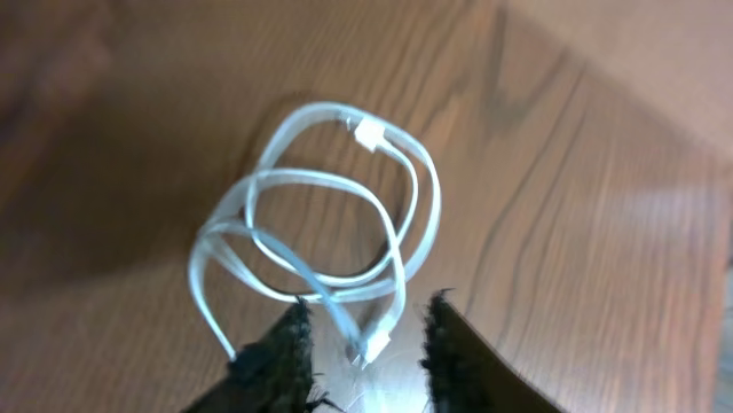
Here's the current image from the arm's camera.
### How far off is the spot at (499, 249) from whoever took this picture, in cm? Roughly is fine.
About 25 centimeters from the camera.

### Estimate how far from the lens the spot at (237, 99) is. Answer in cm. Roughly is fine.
The spot at (237, 99) sits about 21 centimeters away.

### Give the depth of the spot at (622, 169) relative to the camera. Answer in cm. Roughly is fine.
Somewhere near 30 centimeters.

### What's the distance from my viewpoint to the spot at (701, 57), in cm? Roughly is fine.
35 centimeters, roughly.

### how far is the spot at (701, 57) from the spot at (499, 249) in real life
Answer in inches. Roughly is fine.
I get 12 inches.

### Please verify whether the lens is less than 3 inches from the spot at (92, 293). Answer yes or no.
no

